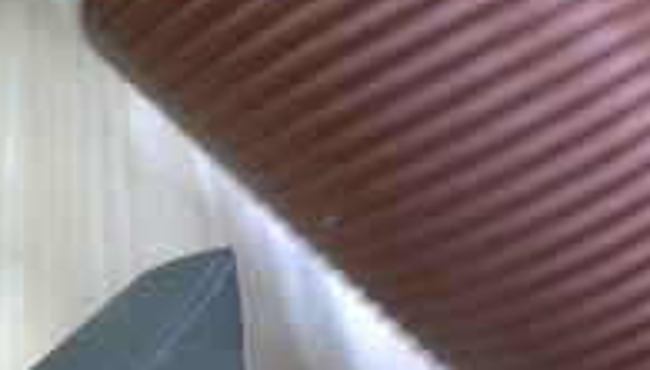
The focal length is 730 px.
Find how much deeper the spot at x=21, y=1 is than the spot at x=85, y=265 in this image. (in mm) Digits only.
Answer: 56
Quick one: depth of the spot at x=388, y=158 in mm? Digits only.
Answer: 103
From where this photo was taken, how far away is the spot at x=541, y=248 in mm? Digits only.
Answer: 101
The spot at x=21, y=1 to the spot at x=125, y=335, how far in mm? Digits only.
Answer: 185
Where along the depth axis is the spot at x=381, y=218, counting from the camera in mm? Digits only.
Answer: 108
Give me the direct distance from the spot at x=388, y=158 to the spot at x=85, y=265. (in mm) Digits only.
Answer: 105
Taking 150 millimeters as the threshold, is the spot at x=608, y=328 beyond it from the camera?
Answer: No.
